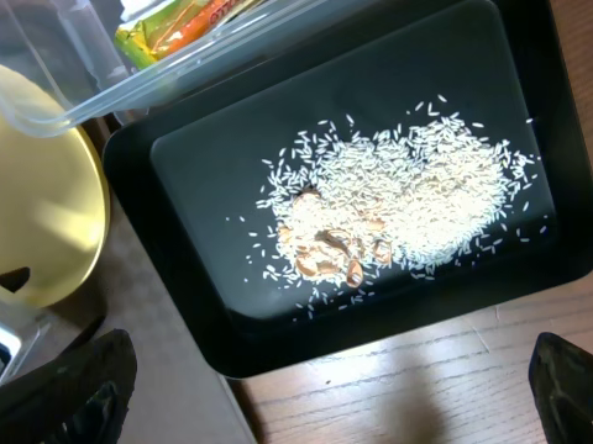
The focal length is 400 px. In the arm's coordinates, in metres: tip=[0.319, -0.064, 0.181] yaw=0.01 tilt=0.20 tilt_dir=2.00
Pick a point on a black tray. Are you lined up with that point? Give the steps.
Black tray: pixel (393, 59)
Going straight down, the gripper lands at: (352, 204)
Error right in the image ≈ 0.024 m
Error up in the image ≈ 0.094 m
Image right, in the arm's axes = (cos(yaw), sin(yaw)) = (cos(0.01), sin(0.01)) = (1.000, 0.010)
Image up, in the arm's axes = (-sin(yaw), cos(yaw)) = (-0.010, 1.000)
Move = error right × image right + error up × image up = 0.024 × (1.000, 0.010) + 0.094 × (-0.010, 1.000) = (0.023, 0.094) m
New position = tip + move = (0.319, -0.064) + (0.023, 0.094) = (0.342, 0.030) m
Distance to move = √(0.023² + 0.094²) = 0.097 m
Lined up (within 0.02 m)? 0.097 ≥ 0.02, so no
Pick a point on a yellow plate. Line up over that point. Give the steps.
Yellow plate: pixel (22, 191)
Going straight down, the gripper lands at: (352, 204)
Error right in the image ≈ -0.249 m
Error up in the image ≈ 0.004 m
Image right, in the arm's axes = (cos(yaw), sin(yaw)) = (cos(0.01), sin(0.01)) = (1.000, 0.010)
Image up, in the arm's axes = (-sin(yaw), cos(yaw)) = (-0.010, 1.000)
Move = error right × image right + error up × image up = -0.249 × (1.000, 0.010) + 0.004 × (-0.010, 1.000) = (-0.249, 0.002) m
New position = tip + move = (0.319, -0.064) + (-0.249, 0.002) = (0.070, -0.062) m
Distance to move = √((-0.249)² + 0.002²) = 0.249 m
Lined up already (within 0.02 m)? 0.249 ≥ 0.02, so no
